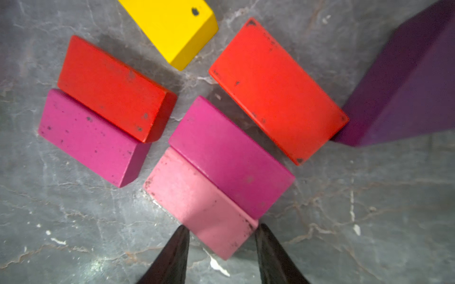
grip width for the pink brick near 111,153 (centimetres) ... 2.9
